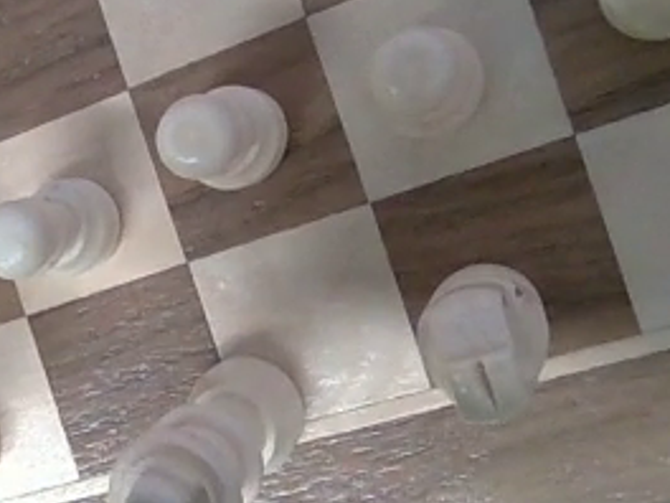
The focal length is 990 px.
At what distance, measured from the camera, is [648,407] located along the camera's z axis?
15.2 cm

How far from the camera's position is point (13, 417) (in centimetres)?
16.6

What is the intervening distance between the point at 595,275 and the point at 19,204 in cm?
8.4

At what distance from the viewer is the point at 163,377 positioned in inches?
6.38

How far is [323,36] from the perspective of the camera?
0.501 ft

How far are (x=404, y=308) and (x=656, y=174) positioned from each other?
40 mm

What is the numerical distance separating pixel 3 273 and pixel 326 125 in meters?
0.054

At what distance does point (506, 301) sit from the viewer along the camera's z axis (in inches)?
4.80

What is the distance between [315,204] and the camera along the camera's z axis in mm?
156

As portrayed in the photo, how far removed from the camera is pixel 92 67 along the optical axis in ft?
0.519

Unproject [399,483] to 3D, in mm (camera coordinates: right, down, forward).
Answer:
(10, 36, 158)

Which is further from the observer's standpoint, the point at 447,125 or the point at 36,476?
the point at 36,476

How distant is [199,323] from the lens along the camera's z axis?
160 millimetres

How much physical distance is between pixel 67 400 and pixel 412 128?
73 mm

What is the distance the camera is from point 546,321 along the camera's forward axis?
0.500ft

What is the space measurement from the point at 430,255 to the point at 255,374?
0.033 m

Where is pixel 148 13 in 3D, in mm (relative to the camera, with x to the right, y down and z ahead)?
(-30, -38, 156)

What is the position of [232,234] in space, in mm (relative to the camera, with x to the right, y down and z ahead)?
(-17, -3, 158)

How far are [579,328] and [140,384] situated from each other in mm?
69
